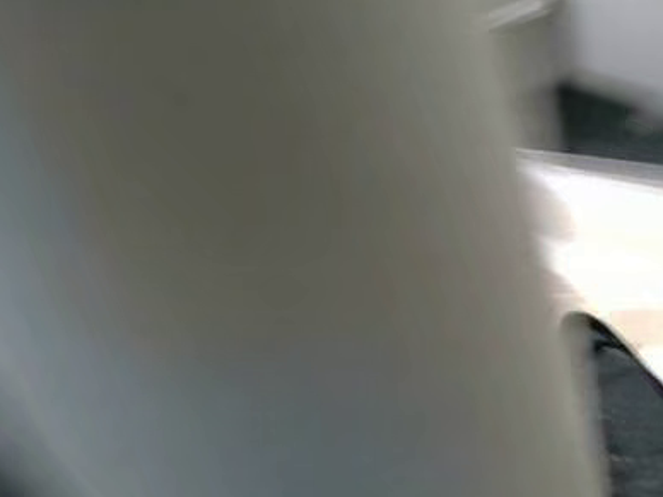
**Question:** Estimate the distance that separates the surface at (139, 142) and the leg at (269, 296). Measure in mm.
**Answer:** About 14 millimeters apart.

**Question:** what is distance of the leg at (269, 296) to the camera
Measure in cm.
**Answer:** Its depth is about 5.0 centimeters.

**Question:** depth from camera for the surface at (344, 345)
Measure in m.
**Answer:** I'd estimate 0.052 meters.

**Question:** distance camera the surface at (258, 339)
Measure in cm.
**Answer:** About 5.1 centimeters from the camera.

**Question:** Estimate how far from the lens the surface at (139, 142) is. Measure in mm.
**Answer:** The depth is 46 millimeters.

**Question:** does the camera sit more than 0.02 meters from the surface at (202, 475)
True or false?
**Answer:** true

